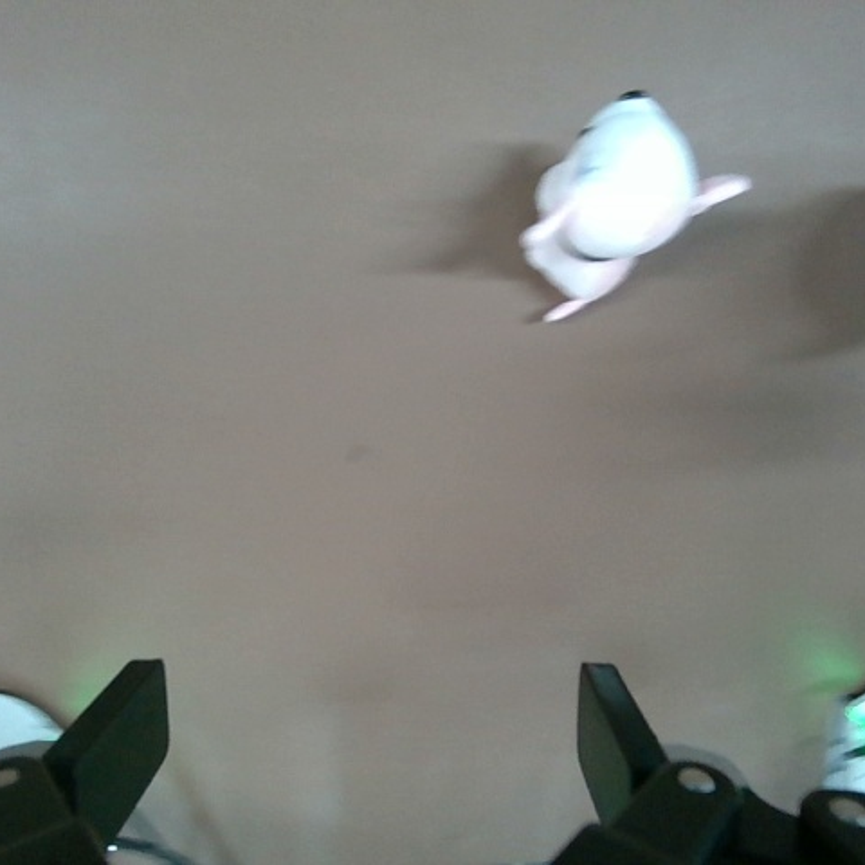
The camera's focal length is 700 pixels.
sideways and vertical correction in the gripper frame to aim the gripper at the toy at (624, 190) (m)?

0.153 m to the right, 0.206 m up.

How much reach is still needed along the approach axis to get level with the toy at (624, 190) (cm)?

Approximately 33.5 cm.

